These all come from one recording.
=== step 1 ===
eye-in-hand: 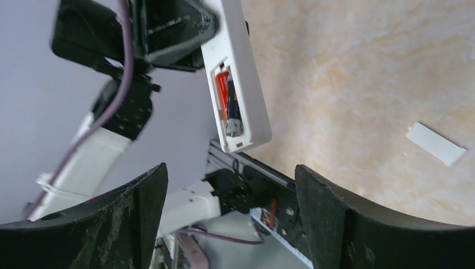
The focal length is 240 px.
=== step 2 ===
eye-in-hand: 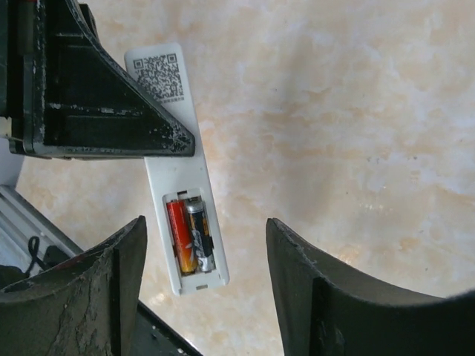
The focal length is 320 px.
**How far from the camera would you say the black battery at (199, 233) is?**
18.8 cm

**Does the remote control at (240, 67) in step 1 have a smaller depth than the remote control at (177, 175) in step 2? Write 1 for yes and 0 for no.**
1

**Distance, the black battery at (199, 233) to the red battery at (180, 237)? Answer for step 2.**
1.1 cm

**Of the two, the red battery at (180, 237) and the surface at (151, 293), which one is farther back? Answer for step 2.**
The surface at (151, 293)

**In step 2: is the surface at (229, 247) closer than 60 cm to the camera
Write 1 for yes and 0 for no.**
1

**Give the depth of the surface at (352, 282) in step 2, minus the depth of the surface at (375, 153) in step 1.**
-28.2 cm

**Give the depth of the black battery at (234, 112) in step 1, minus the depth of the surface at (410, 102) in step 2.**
-12.6 cm

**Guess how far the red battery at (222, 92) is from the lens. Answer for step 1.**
16.9 cm

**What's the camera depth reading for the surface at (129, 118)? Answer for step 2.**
17.0 cm

